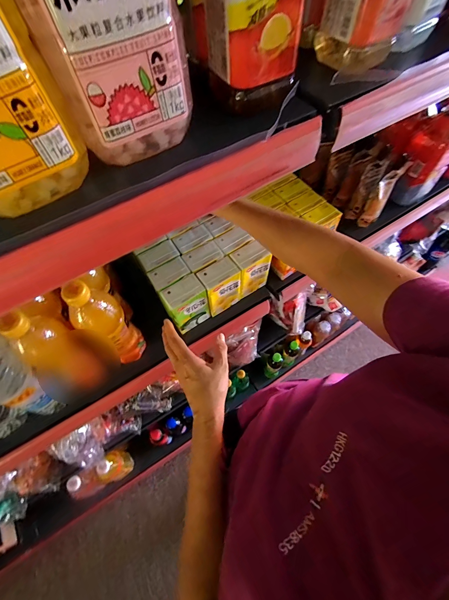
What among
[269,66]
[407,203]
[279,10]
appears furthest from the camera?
[407,203]

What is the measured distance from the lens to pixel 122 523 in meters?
1.20

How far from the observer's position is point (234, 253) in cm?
49.0

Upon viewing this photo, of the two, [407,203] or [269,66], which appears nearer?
[269,66]

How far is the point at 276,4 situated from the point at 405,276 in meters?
0.26

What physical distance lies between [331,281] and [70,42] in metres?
0.34

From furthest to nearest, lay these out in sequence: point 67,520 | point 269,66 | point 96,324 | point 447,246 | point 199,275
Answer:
1. point 447,246
2. point 67,520
3. point 199,275
4. point 96,324
5. point 269,66

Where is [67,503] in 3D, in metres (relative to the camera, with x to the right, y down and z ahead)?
(-0.644, 0.834, 1.156)

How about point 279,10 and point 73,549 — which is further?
point 73,549

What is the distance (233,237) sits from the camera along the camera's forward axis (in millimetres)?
505

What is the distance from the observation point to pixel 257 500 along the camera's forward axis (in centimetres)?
25.7

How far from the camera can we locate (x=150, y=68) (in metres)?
0.18

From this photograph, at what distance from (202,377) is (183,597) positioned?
24.3 cm

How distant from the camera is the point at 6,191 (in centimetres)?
18.7

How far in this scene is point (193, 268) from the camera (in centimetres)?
47.8

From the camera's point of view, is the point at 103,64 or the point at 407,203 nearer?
the point at 103,64

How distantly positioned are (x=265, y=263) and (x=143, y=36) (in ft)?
1.22

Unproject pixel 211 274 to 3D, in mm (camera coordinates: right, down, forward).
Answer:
(-22, -42, 469)

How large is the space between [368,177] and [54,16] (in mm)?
589

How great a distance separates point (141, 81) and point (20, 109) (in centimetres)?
7.5

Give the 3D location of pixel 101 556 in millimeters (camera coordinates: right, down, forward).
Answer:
(-514, 1067, 1176)

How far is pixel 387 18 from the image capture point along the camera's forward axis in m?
0.26

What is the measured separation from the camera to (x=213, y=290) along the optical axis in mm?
467
